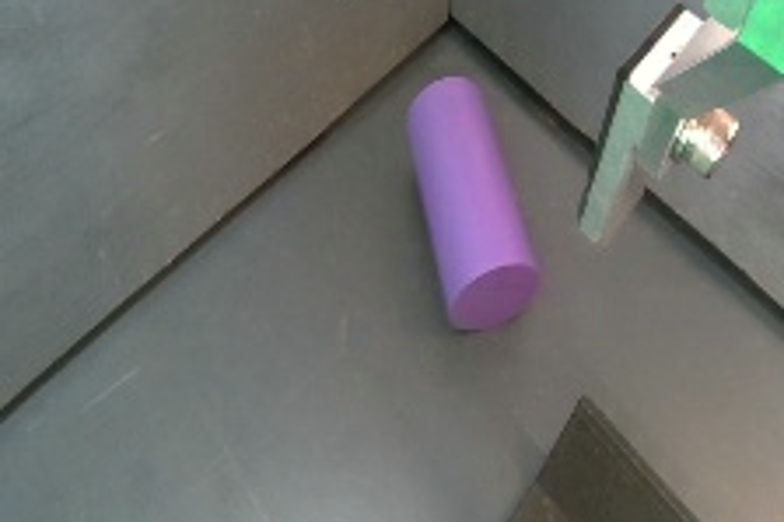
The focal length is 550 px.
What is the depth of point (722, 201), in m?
0.312
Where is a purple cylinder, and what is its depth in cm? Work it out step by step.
Location: (481, 243)
Endpoints: (427, 213), (512, 191)
Apparent size = √((512 − 427)² + (213 − 191)²) = 88 px
Physical size ≈ 4.6 cm
Depth = focal length × physical size / apparent size = 550 × 4.6 / 88 = 28.8 cm
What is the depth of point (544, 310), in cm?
30.9
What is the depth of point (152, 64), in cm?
30.5
